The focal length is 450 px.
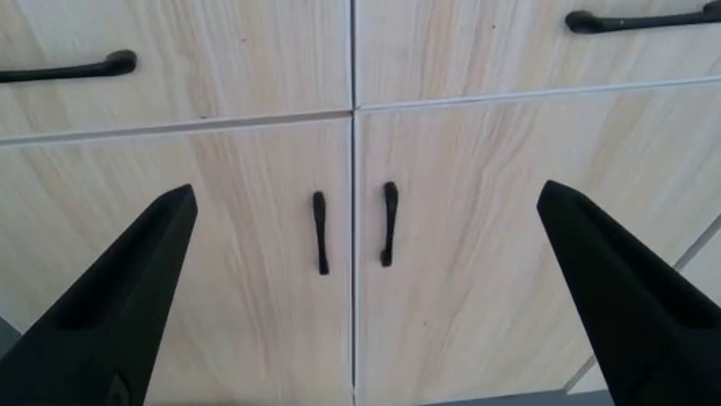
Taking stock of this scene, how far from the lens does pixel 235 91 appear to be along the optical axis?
363 mm

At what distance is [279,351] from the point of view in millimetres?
739

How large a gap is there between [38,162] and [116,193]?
7.2 cm

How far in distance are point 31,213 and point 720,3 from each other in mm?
659

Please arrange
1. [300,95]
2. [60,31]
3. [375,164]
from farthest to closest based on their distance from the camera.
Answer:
[375,164] → [300,95] → [60,31]

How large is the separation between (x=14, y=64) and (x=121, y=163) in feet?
0.384

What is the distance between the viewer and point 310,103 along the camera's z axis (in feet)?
1.269

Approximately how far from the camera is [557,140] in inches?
17.75

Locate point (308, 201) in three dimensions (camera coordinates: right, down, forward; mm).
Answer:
(-58, -1, 484)

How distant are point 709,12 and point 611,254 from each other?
0.386 meters

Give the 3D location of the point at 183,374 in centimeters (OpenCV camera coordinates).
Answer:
(-31.4, 30.4, 75.4)

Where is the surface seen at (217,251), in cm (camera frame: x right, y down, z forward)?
(-17.7, 6.1, 53.4)

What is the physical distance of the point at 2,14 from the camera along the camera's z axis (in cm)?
28.6

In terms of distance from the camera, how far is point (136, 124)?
0.372 meters

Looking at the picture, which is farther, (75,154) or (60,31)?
(75,154)

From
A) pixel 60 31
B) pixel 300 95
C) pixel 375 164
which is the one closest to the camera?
pixel 60 31

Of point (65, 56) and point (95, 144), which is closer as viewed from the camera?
point (65, 56)

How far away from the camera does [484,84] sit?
413 millimetres

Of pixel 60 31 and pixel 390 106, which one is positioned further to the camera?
pixel 390 106

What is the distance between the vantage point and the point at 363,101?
1.303ft

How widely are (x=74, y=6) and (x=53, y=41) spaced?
0.114 ft

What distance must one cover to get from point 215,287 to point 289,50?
366 millimetres

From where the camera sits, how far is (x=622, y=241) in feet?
0.339
